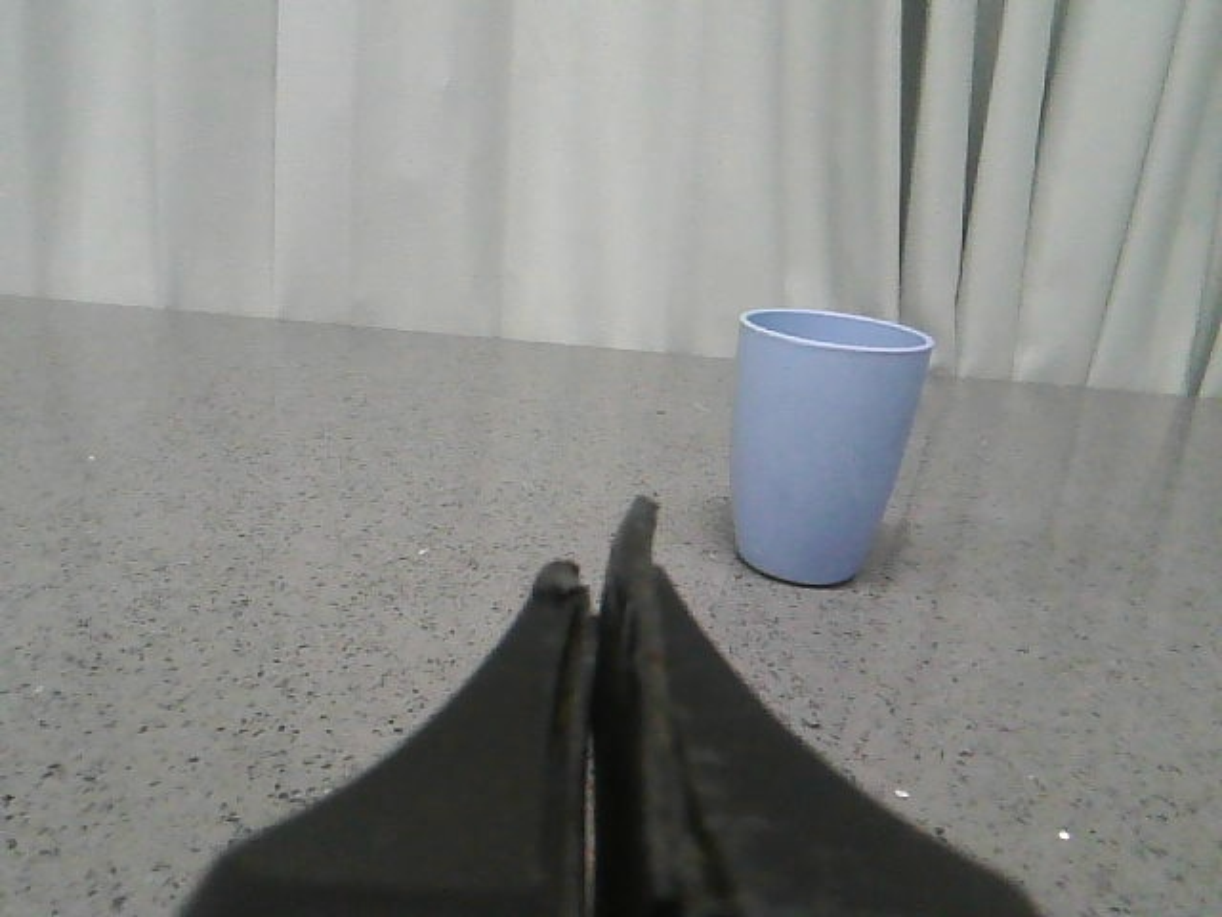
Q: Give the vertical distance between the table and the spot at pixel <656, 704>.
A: Approx. 5.0in
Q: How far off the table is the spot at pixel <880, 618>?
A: Approx. 0.0in
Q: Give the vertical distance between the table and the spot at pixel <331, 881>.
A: Approx. 5.1in
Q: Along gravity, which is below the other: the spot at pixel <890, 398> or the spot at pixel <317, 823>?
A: The spot at pixel <890, 398>
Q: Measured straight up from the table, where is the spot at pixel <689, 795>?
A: Approx. 5.0in
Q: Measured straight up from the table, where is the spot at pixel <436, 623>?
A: Approx. 0.0in
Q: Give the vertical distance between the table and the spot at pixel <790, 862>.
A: Approx. 5.1in
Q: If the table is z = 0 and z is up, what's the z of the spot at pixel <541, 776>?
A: Approx. 5.0in
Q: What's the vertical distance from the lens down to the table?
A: Approx. 6.8in
